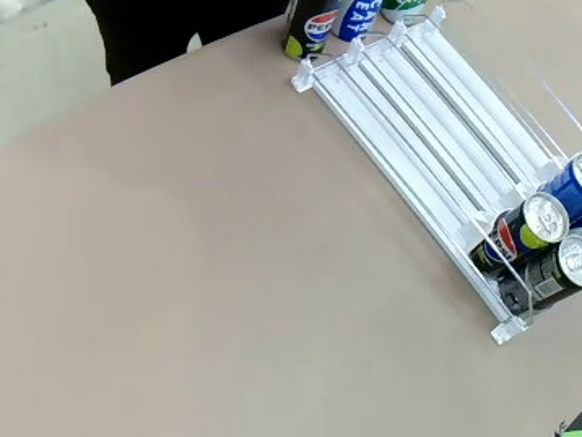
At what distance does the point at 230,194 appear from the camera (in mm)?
601

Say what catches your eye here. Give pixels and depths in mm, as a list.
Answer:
- rack [428,98]: 704 mm

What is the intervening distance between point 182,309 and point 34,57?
4.758 feet

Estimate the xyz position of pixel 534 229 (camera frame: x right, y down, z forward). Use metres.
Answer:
(0.223, 0.007, 0.510)

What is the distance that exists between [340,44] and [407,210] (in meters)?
0.234

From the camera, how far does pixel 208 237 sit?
0.576 meters

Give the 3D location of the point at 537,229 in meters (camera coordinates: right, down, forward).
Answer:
(0.226, 0.007, 0.511)

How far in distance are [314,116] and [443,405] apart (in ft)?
1.132

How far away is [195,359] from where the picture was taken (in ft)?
1.718

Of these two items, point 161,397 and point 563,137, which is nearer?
point 161,397

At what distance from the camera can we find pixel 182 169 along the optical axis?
1.970 feet

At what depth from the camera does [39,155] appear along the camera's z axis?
1.891ft

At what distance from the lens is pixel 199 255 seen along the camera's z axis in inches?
22.28

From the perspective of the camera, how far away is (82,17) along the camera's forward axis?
1.769 m

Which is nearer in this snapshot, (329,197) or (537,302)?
(537,302)

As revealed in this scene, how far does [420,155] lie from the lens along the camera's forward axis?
2.178ft

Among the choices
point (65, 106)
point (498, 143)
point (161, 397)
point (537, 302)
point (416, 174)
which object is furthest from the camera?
point (65, 106)

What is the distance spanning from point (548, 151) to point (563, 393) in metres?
0.320
